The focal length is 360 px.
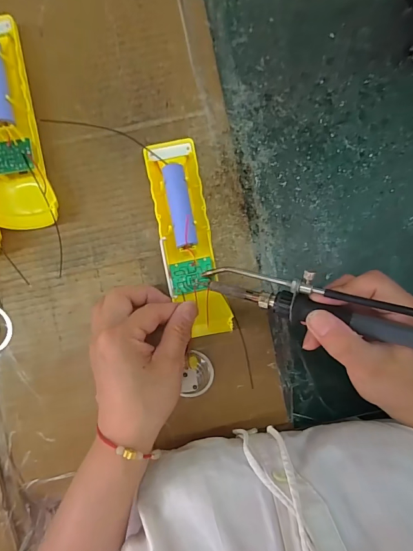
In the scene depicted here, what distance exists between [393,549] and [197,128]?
1.063 ft

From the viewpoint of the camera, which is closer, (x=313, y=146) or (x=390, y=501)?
(x=390, y=501)

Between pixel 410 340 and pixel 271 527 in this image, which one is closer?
pixel 271 527

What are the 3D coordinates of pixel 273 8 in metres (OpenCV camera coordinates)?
(0.056, -0.211, 0.327)

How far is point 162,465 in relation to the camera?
259mm

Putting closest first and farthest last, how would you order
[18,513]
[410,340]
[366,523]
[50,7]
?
[366,523]
[410,340]
[18,513]
[50,7]

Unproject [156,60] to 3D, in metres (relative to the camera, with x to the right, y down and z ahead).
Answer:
(-0.039, -0.170, 0.325)

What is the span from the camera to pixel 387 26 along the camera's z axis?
320 millimetres

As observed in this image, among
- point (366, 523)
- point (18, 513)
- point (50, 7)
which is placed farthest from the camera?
point (50, 7)

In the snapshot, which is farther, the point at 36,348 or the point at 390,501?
the point at 36,348

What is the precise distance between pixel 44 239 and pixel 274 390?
0.798ft

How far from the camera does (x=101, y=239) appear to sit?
12.76 inches

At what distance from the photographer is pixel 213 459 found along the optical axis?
0.240 m

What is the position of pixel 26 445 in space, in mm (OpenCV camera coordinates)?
(-161, 155, 310)

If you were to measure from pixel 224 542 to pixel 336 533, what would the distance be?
0.062 m

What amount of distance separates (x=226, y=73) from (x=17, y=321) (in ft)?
0.906

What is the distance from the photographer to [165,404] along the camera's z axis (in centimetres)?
24.4

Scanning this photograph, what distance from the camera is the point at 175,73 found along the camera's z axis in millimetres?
326

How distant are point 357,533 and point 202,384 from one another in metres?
0.166

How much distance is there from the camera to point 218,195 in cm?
32.4

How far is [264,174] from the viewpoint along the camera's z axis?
1.078ft

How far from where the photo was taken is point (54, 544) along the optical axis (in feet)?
0.734

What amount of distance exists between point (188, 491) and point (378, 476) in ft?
0.401
